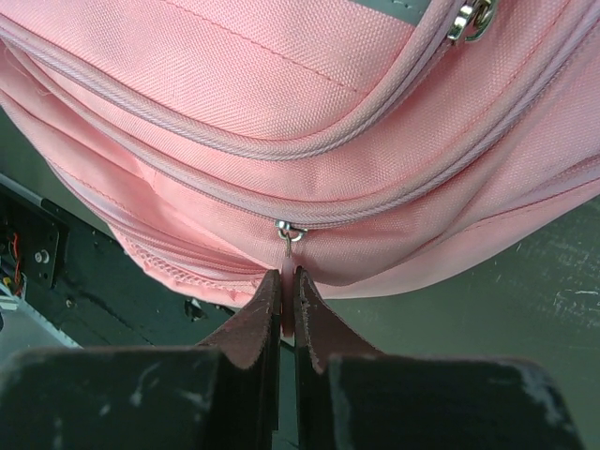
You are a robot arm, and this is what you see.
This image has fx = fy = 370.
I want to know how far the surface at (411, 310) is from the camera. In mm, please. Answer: ~217 mm
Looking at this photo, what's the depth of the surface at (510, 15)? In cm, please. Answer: ~9.6 cm
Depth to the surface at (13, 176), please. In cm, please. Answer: ~39.0 cm
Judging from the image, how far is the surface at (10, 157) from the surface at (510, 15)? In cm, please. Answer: ~47.1 cm
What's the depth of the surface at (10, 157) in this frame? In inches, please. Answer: ~15.4 in
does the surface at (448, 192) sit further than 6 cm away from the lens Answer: yes
